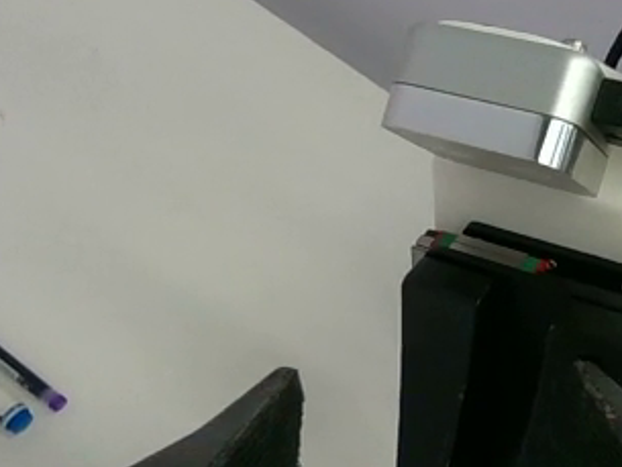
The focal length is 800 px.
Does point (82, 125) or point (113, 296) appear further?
point (82, 125)

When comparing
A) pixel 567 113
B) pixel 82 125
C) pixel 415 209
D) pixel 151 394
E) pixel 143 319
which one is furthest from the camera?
pixel 415 209

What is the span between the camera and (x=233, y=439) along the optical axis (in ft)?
0.35

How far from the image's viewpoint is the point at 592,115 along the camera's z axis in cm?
15.2

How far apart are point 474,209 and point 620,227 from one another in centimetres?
3.9

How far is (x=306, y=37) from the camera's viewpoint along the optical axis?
2.585 ft

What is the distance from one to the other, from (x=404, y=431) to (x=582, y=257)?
0.06 m

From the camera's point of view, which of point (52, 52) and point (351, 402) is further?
point (52, 52)

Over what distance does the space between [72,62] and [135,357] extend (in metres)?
0.27

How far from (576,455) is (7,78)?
583 mm

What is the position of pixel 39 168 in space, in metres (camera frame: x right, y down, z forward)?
(-0.182, -0.044, 0.584)

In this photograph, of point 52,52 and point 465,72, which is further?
point 52,52

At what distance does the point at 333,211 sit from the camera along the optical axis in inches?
25.51

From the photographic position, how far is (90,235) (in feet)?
1.84

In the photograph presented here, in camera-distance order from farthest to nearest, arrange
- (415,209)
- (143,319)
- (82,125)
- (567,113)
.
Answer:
(415,209), (82,125), (143,319), (567,113)

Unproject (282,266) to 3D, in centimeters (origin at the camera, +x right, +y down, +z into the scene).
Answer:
(-1.9, 2.4, 59.5)

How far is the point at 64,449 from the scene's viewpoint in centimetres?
46.1

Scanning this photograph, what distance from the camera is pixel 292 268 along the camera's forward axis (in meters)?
0.60

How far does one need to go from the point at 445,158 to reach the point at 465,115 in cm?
3.3

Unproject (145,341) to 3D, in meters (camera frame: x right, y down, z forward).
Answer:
(-0.102, 0.068, 0.520)

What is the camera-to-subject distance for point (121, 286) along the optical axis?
541 mm

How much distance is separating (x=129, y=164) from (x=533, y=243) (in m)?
0.46

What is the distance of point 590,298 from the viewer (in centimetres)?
17.8
